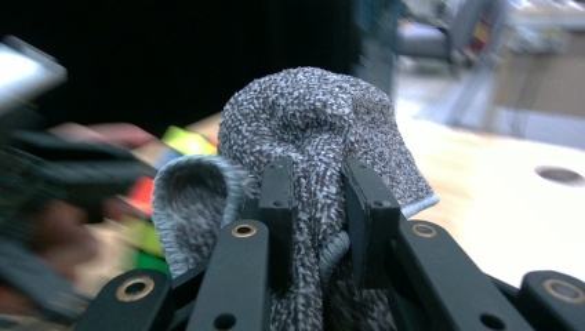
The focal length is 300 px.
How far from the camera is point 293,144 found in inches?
4.54

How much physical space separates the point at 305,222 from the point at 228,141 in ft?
0.155

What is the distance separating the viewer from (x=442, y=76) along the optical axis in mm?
2876

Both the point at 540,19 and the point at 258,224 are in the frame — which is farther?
the point at 540,19

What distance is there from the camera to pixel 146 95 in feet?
3.547

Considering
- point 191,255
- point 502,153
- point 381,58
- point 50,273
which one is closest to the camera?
point 191,255

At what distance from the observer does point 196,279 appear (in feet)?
0.228

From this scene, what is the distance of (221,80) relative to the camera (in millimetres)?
1331

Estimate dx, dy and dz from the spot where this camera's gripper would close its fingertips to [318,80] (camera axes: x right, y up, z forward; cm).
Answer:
(0.3, 4.4, 2.2)

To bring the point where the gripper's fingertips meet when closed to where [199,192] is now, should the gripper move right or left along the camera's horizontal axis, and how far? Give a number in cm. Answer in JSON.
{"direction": "left", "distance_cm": 4.2}

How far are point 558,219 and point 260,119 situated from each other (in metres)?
0.344

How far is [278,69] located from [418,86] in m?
1.702

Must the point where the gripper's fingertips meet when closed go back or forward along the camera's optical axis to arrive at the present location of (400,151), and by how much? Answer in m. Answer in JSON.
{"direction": "forward", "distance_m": 0.031}

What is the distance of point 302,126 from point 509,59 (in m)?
1.533

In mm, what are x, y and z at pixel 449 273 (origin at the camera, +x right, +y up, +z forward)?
(30, -21, 56)

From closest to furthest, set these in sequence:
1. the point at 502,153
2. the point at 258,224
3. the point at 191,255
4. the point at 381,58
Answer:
the point at 258,224
the point at 191,255
the point at 502,153
the point at 381,58

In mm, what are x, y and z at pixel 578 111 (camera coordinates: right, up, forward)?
(1154, 218, 1199)

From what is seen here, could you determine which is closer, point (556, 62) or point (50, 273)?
point (50, 273)

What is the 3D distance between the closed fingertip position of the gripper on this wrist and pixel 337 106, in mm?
31

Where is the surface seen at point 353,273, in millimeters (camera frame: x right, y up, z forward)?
(18, -31, 85)

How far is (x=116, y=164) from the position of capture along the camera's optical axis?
0.174m

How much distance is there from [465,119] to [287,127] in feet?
6.333

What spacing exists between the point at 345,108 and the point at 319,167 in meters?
0.032

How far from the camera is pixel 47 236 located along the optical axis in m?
0.166

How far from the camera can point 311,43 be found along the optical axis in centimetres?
140.8

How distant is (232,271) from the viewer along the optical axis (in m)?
0.057

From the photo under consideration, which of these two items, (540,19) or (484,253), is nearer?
(484,253)
